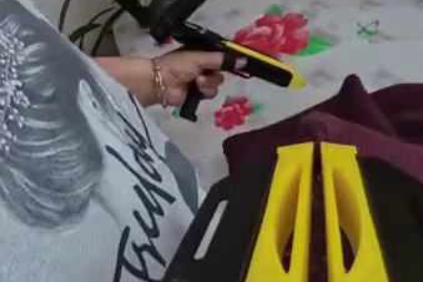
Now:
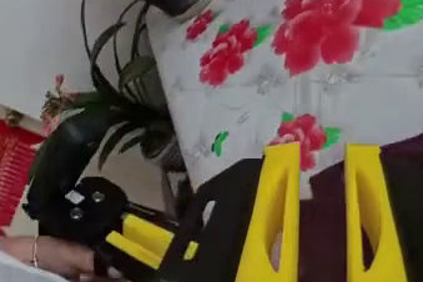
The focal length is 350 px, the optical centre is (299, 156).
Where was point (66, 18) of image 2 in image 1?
[52, 9]
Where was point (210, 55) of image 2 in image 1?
hidden
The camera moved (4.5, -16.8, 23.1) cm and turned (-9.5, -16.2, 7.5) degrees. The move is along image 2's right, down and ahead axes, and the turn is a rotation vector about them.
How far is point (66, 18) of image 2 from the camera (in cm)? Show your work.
Same point in image 1: (52, 9)
Lens distortion: too large to triangulate
Depth by eye: about 90.7 cm
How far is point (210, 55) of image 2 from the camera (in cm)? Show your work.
Same point in image 1: hidden, so can't triangulate
Depth by eye: about 60.4 cm
